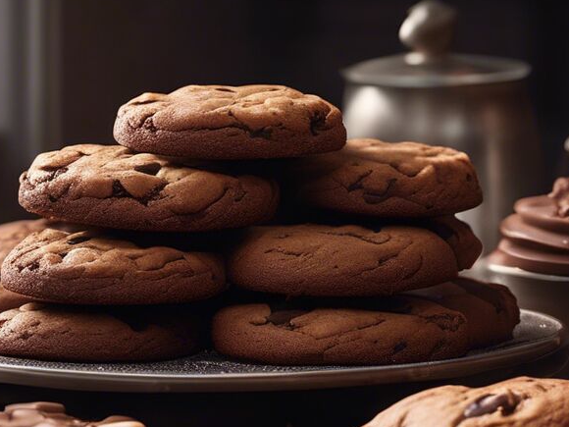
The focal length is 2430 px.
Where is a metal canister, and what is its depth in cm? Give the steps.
Position in the image: (451, 110)
Edge pixels: (385, 56), (536, 188)
Size in pixels = √((536 - 385)² + (188 - 56)²) = 201 px
Physical size ≈ 7.4 cm
Depth = focal length × physical size / size in pixels = 2430 × 7.4 / 201 = 89.5 cm
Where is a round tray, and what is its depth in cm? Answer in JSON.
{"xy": [227, 369], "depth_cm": 63.6}
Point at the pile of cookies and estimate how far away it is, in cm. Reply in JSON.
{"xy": [240, 234], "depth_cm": 66.1}
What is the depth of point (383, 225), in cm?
66.4
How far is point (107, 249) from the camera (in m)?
0.642
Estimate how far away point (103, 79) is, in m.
1.183
